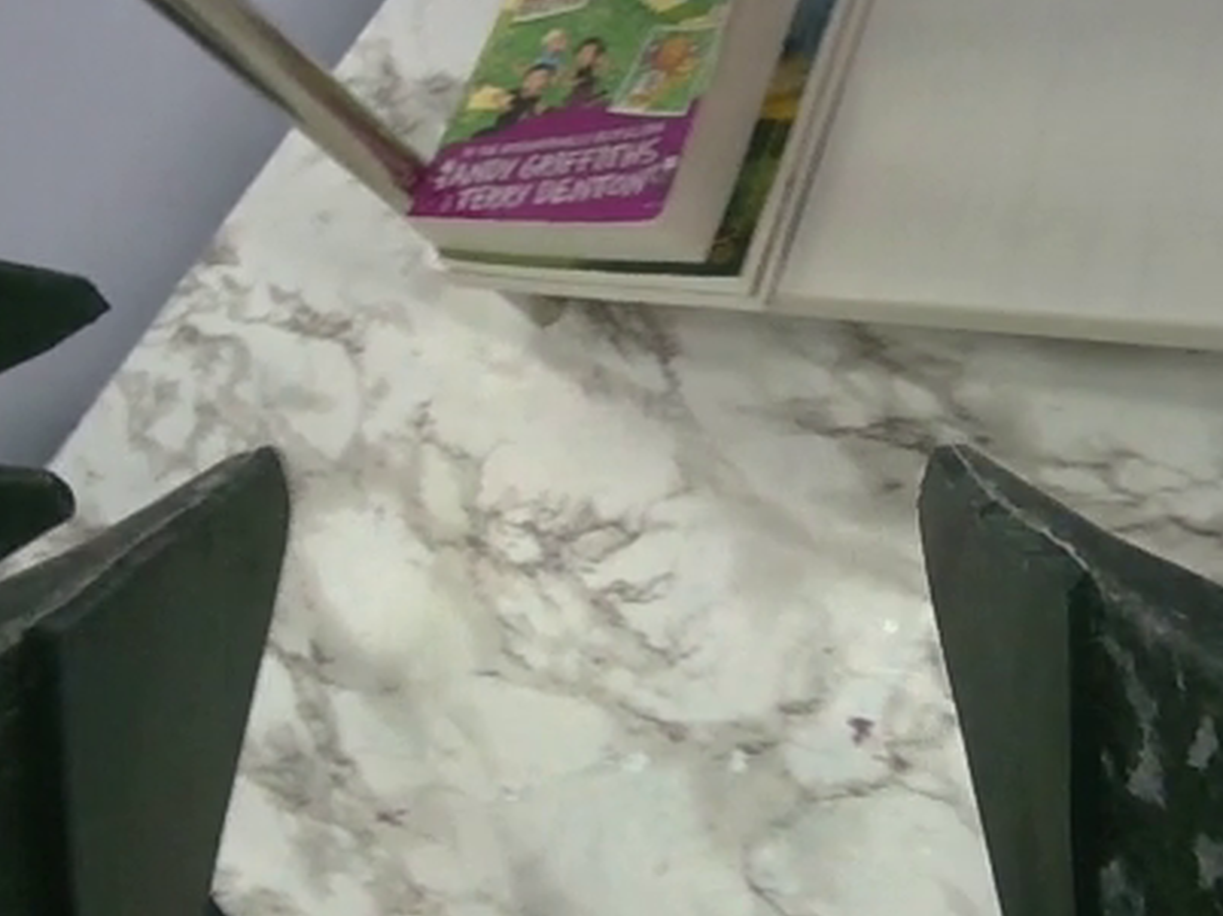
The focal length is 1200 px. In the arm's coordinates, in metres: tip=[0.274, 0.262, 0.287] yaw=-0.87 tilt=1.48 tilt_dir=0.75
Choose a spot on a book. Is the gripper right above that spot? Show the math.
Book: at (594, 144)
Where the gripper would land: (1089, 847)
Error right in the picture ≈ -0.099 m
Error up in the picture ≈ 0.225 m
Picture right, in the arm's axes = (cos(yaw), sin(yaw)) = (cos(-0.87), sin(-0.87)) = (0.645, -0.764)
Picture up, in the arm's axes = (-sin(yaw), cos(yaw)) = (0.764, 0.645)
Move = error right × picture right + error up × picture up = -0.099 × (0.645, -0.764) + 0.225 × (0.764, 0.645) = (0.108, 0.221) m
Target = tip + move = (0.274, 0.262) + (0.108, 0.221) = (0.382, 0.483) m
Length of the move = √(0.108² + 0.221²) = 0.246 m
Lined up (within 0.02 m)? 0.246 ≥ 0.02, so no
